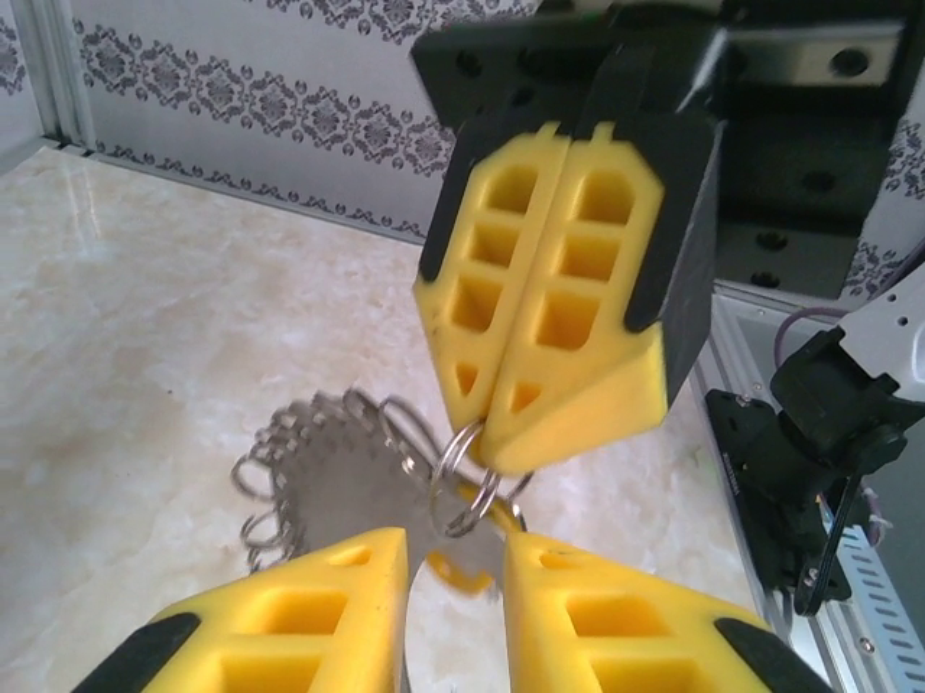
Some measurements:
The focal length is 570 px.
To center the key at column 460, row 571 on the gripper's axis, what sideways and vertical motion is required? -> Right: 0.1 centimetres, down: 2.5 centimetres.
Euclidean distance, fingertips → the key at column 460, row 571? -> Approximately 3.3 centimetres.
